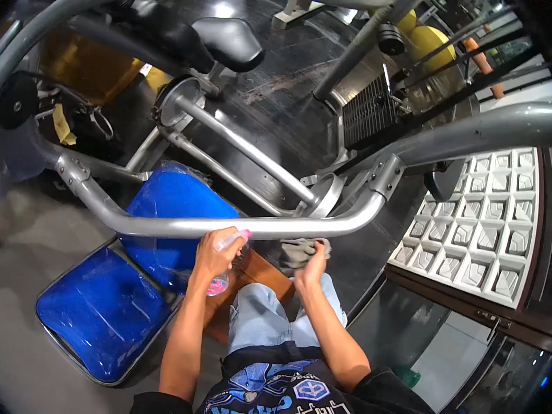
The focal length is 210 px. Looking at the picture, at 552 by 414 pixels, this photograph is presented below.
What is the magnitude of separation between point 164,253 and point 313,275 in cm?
49.7

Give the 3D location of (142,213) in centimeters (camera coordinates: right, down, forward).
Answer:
(-45.2, 1.9, 61.5)

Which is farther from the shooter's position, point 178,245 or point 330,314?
point 178,245

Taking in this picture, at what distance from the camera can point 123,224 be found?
1.539 feet

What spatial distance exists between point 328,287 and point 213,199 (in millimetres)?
503

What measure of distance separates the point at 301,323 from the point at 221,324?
1.470 ft

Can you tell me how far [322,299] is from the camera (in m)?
0.400

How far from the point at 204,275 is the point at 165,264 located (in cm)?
39.4

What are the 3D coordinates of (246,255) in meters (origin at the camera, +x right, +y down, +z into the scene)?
(-0.119, 0.197, 0.844)

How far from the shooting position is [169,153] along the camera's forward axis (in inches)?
41.40

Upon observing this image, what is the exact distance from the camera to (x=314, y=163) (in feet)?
3.949

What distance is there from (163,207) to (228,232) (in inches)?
14.09

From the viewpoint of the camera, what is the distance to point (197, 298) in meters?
0.326

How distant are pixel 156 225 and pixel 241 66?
81.7 centimetres

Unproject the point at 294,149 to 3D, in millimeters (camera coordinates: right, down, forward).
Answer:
(106, -326, 1179)

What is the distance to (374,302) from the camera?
142.1cm

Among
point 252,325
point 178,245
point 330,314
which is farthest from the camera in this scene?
point 178,245

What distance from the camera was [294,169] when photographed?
3.866ft

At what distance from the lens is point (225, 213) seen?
0.708 metres

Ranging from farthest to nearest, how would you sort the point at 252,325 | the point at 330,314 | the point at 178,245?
the point at 178,245 → the point at 252,325 → the point at 330,314

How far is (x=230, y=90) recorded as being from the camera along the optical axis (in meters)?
1.097
